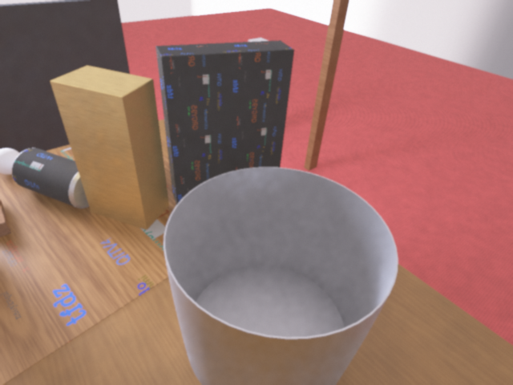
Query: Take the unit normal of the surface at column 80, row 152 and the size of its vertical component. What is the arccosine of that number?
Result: 90°
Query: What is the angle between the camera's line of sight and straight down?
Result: 52°
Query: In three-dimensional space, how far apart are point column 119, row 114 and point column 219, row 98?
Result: 13.0 cm
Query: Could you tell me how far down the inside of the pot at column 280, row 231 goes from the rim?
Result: 15.4 cm
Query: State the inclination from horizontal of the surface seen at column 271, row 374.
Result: 88°
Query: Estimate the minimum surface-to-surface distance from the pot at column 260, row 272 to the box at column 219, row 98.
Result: 13.6 cm
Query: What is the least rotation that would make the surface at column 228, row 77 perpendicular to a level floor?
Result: 0°
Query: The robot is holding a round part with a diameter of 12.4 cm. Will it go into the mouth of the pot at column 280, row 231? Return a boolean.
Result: true
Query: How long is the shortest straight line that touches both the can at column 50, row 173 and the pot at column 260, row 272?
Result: 23.5 cm
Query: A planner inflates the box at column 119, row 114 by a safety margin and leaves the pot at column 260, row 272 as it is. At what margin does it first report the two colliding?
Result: 13.0 cm
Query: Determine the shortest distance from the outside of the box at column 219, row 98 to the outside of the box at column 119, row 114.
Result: 1.1 cm
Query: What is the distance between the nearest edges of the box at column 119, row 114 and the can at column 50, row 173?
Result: 0.6 cm
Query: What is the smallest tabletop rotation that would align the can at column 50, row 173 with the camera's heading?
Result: 70°
